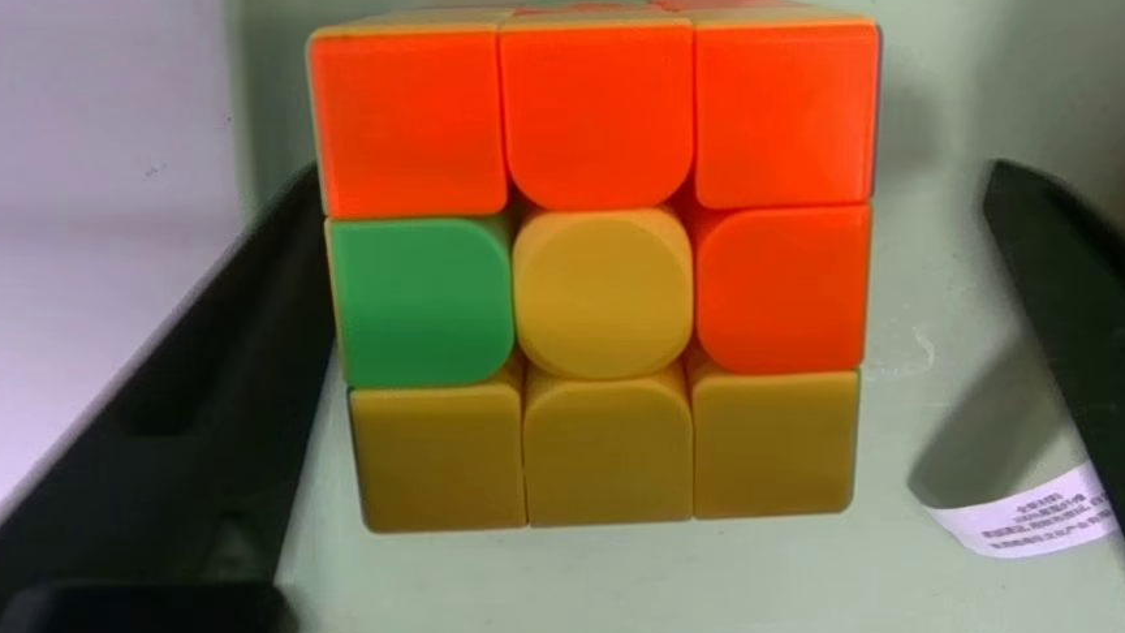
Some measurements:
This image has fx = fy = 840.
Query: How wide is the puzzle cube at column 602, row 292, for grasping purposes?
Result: 1.9 cm
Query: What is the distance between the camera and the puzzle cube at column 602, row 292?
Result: 8.7 cm
